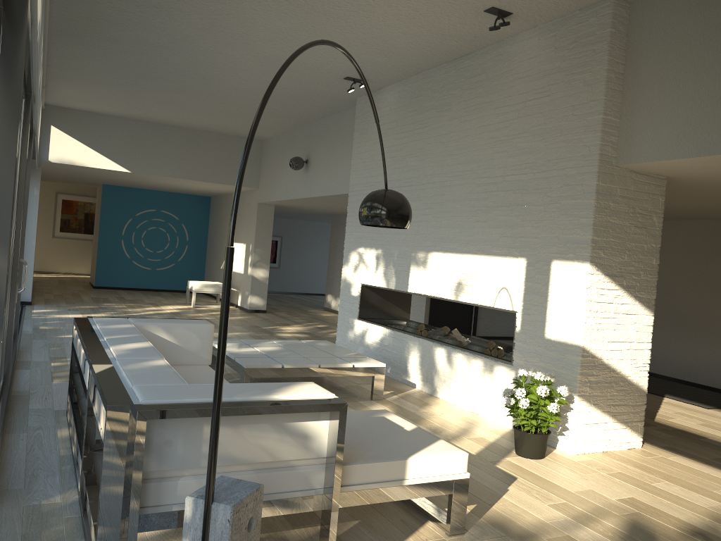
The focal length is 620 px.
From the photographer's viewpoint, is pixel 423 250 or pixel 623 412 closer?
pixel 623 412

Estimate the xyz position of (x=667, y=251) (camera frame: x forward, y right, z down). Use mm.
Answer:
(7684, 3774, -139)

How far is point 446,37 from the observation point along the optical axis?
515cm

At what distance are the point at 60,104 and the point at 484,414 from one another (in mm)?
7879

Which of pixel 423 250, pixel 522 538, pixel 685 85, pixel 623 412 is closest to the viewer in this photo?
pixel 522 538

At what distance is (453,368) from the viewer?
5373mm

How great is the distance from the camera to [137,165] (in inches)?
398

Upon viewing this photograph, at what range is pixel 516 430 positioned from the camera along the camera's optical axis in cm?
404

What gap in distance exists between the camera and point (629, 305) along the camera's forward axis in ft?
14.3

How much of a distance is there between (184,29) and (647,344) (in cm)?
459

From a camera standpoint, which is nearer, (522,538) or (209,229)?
(522,538)

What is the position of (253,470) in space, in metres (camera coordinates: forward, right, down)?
(2.36, -0.40, 0.78)

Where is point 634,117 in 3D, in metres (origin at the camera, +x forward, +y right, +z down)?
(4.09, 1.80, -0.95)

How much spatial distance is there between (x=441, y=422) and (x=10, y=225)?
3246mm

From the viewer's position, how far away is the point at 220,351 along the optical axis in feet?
5.79

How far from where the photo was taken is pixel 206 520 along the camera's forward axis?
177 centimetres

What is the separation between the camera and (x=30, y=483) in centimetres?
295

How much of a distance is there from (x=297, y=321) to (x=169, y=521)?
818cm

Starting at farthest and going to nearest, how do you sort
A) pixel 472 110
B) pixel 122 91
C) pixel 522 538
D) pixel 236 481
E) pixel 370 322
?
pixel 122 91, pixel 370 322, pixel 472 110, pixel 522 538, pixel 236 481

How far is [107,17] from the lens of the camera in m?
5.36

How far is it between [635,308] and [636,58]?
66.4 inches

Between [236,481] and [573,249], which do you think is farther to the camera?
[573,249]

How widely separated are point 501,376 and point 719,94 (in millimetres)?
2423
